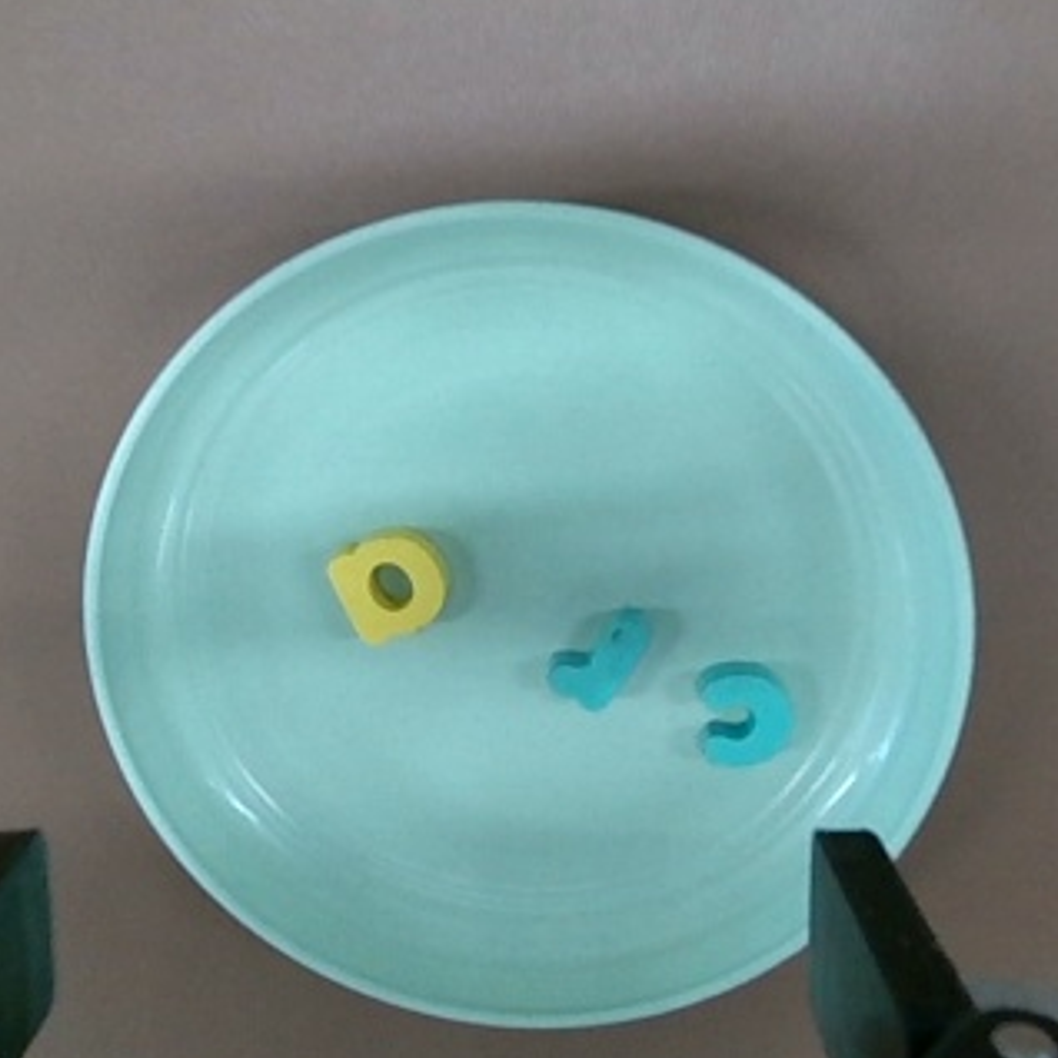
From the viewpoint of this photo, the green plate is 0.293 m away.
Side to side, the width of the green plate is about 0.197 m.
